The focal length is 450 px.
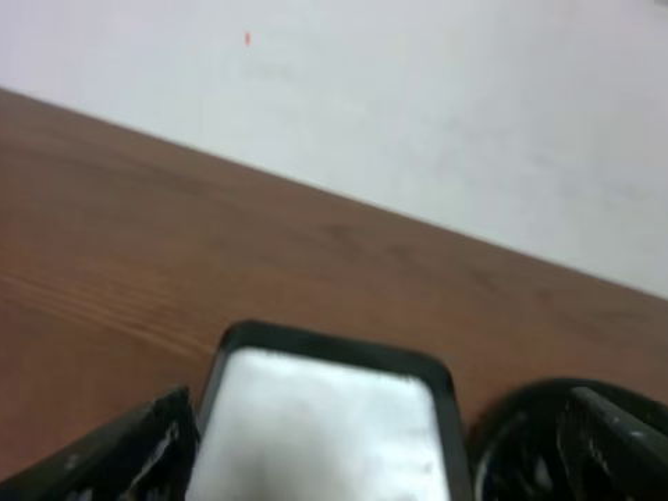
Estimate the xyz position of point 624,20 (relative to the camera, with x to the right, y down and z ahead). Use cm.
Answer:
(33.4, -26.6, 48.7)

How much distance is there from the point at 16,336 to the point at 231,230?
0.23 meters

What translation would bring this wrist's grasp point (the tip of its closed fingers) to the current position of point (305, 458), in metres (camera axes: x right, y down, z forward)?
(-0.027, 0.109, 0.217)

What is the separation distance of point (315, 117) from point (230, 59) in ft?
0.42

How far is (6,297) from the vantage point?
38.2cm

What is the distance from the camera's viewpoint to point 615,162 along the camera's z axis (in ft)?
1.86

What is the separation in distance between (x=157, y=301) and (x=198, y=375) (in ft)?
0.29

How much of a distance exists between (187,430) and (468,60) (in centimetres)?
55.2

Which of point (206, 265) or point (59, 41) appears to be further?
point (59, 41)

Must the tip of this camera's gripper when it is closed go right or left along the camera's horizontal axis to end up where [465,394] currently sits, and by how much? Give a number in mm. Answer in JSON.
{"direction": "right", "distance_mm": 113}

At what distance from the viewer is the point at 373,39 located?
544mm

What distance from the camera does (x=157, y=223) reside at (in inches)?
19.86

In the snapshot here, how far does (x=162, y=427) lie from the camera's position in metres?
0.09

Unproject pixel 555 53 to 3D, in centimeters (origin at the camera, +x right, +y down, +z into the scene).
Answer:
(26.6, -23.7, 51.6)

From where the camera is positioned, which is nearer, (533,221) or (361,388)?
(361,388)

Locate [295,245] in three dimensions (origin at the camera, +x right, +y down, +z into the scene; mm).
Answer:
(-43, -6, 534)

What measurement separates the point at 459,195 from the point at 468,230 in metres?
0.06

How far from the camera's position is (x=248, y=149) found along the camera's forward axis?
65.0 cm

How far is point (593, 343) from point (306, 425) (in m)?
0.38

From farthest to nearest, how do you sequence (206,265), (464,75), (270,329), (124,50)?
(124,50) → (464,75) → (206,265) → (270,329)

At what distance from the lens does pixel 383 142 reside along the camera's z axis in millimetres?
609

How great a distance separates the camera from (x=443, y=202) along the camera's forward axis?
0.64 metres

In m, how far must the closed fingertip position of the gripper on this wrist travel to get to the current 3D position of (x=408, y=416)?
0.28

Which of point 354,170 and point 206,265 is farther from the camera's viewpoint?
point 354,170

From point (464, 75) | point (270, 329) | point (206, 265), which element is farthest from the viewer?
point (464, 75)

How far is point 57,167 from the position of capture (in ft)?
1.78

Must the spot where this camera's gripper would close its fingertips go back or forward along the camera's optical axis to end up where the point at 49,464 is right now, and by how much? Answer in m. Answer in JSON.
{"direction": "back", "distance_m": 0.029}
